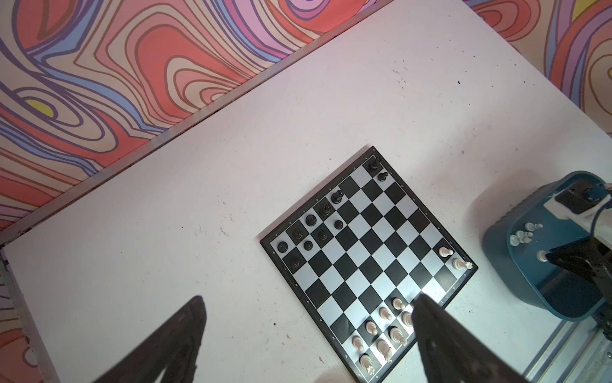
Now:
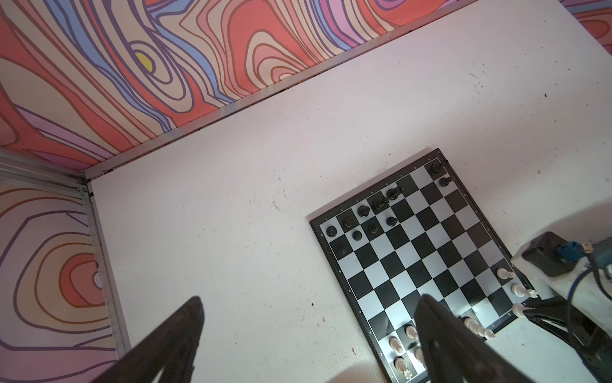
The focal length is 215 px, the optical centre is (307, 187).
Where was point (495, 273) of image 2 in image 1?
[437, 253]
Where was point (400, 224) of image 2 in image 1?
[347, 225]
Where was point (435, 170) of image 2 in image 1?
[372, 168]
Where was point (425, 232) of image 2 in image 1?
[371, 228]
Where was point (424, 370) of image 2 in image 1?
[386, 361]
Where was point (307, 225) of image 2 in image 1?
[258, 245]
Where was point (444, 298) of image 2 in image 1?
[396, 287]
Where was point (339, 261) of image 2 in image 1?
[295, 275]
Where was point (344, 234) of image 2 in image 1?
[296, 246]
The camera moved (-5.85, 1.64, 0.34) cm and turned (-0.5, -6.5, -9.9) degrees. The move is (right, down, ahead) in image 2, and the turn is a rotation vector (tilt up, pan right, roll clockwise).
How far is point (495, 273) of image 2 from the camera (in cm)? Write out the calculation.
In image 1: (437, 253)
Lens distortion: small
Corrected for the turn = (437, 253) rotated by (0.5, 6.5, 9.9) degrees = (458, 281)
Disparity in x = 458 - 495 = -37 px
Pixels from centre = 458 - 307 = 151 px
Depth = (focal length * move right - pixels from centre * move ahead) / disparity = (215 * (-5.85) - 151 * 0.34) / (-37) = (-1257.75 - 51.34) / (-37) = -1309.09 / (-37) = 35.4 cm
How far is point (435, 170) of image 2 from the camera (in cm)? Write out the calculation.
In image 1: (372, 168)
Lens distortion: small
Corrected for the turn = (372, 168) rotated by (0.5, 6.5, 9.9) degrees = (402, 179)
Disparity in x = 402 - 435 = -33 px
Pixels from centre = 402 - 307 = 95 px
Depth = (focal length * move right - pixels from centre * move ahead) / disparity = (215 * (-5.85) - 95 * 0.34) / (-33) = (-1257.75 - 32.3) / (-33) = -1290.05 / (-33) = 39.1 cm
